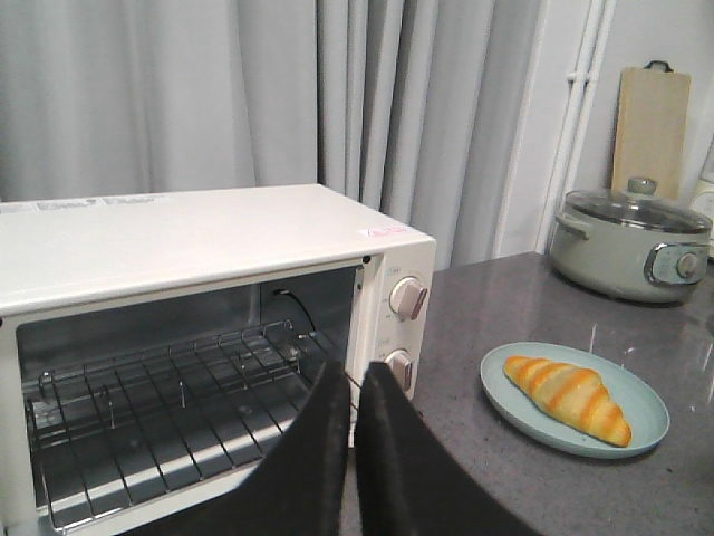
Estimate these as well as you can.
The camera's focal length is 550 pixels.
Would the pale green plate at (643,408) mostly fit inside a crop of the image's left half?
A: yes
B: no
B

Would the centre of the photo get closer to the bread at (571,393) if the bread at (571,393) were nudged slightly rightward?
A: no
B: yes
A

